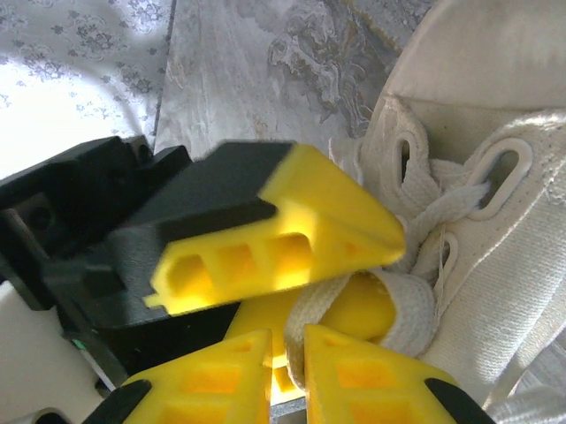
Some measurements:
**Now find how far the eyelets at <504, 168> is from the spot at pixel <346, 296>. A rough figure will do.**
About 56mm

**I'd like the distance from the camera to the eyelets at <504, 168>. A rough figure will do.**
About 92mm

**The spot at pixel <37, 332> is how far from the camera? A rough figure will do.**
About 105mm

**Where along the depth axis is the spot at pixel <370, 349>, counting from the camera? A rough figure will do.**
About 75mm

